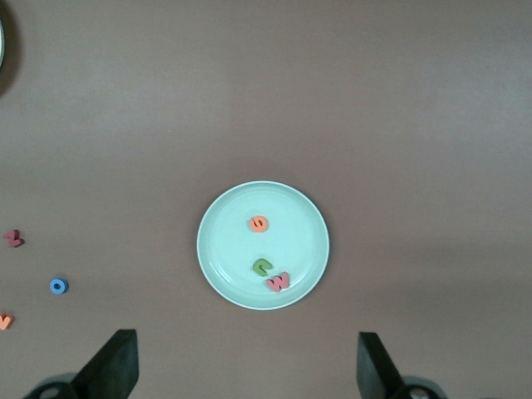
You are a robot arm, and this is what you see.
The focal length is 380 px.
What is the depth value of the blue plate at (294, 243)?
I'd say 579 mm.
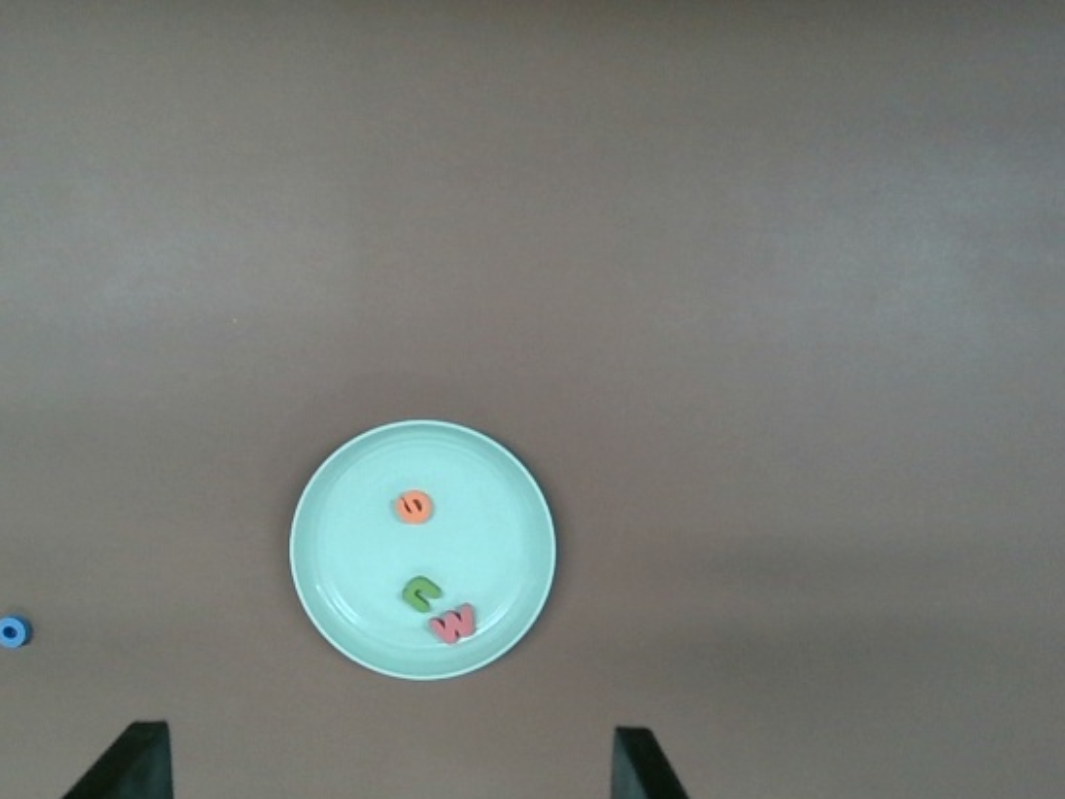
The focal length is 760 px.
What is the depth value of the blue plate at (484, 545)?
I'd say 578 mm.
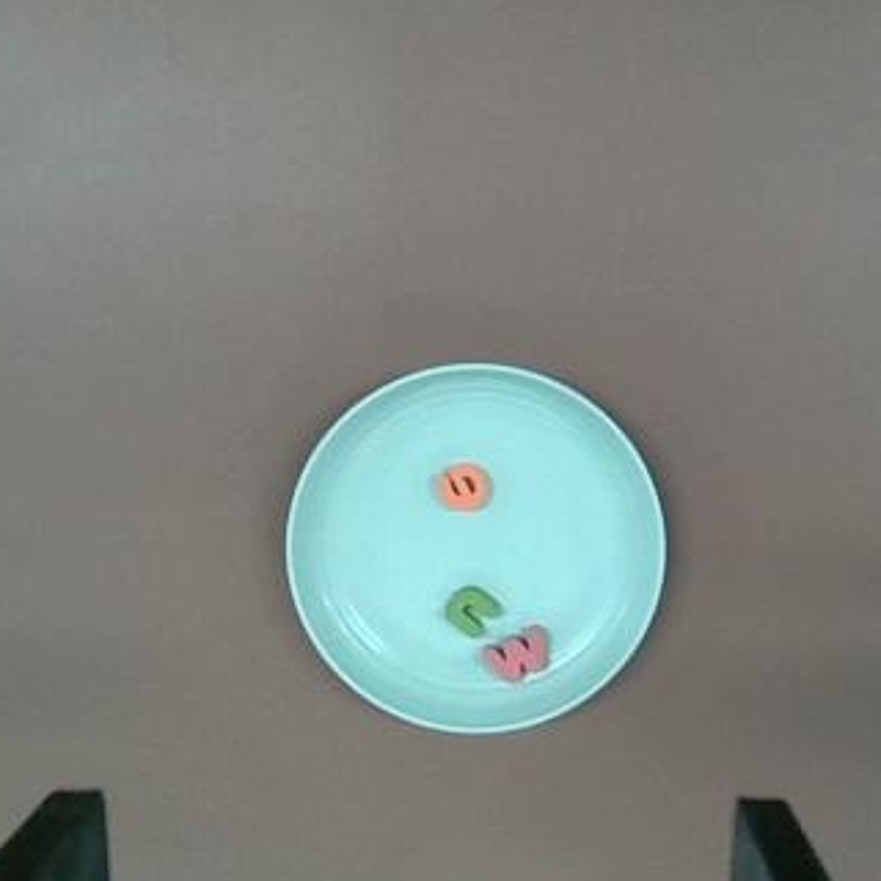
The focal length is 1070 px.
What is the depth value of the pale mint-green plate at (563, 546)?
I'd say 575 mm.
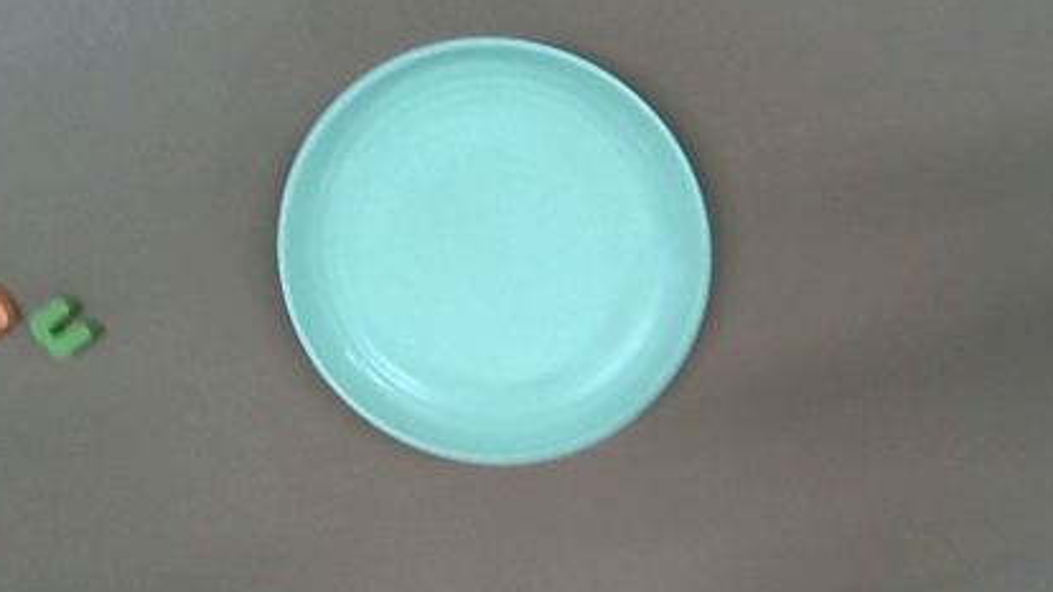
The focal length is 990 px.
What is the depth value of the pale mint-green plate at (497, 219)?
I'd say 467 mm.
